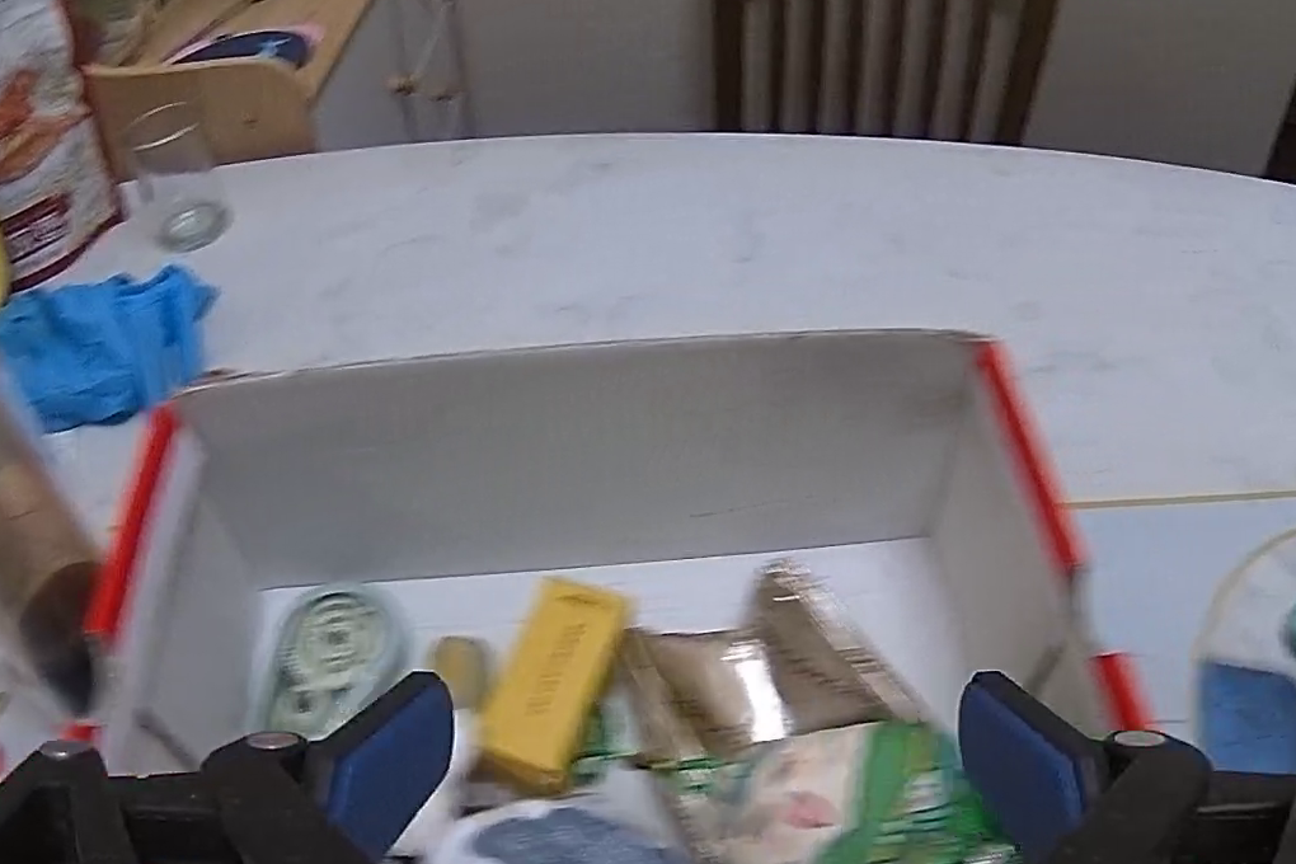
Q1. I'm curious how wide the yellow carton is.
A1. 3.2 cm.

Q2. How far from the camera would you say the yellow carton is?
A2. 29.0 cm.

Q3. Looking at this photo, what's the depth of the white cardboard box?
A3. 33.6 cm.

